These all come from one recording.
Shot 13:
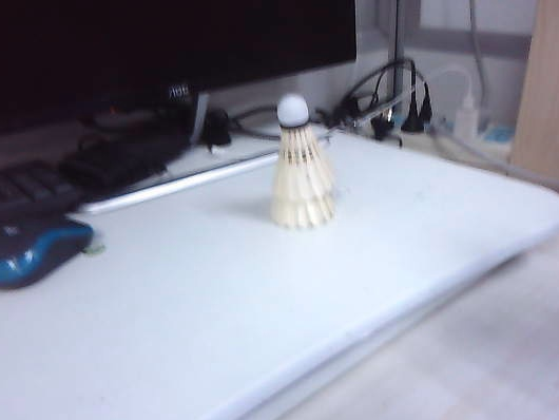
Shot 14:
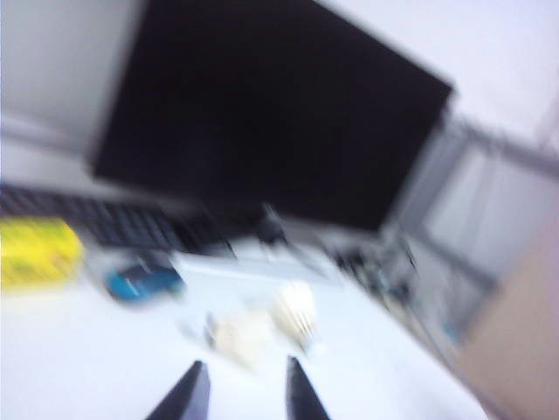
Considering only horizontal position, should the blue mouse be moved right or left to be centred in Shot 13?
Right.

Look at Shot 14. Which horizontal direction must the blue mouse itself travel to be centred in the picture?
Right.

